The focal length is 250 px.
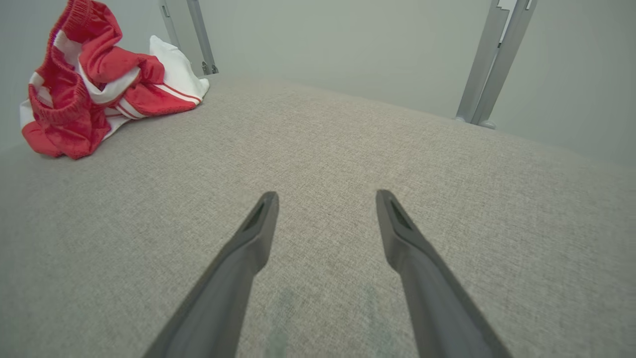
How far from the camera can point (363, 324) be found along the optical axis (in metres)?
0.129

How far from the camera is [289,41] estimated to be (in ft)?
2.480

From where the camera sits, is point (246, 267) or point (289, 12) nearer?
point (246, 267)

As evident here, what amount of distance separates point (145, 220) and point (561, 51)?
0.691 m

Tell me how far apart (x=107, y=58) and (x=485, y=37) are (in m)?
0.647

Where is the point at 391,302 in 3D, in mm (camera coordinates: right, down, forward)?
(42, 69, 136)

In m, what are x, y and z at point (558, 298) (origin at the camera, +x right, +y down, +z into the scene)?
(0.137, 0.067, 0.132)

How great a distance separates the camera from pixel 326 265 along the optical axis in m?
0.155

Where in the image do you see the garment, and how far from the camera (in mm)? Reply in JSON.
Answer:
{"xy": [84, 84], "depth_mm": 280}

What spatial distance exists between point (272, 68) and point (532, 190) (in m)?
0.841

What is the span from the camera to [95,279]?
0.164 metres

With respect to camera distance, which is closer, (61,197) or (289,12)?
(61,197)

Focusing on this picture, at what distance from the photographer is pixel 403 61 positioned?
0.598m

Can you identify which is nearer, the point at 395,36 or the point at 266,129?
the point at 266,129

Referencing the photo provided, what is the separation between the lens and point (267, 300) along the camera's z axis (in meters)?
0.142

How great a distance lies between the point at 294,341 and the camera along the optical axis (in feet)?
0.413

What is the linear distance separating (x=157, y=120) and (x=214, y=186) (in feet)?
0.628

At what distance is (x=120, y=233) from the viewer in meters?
0.189
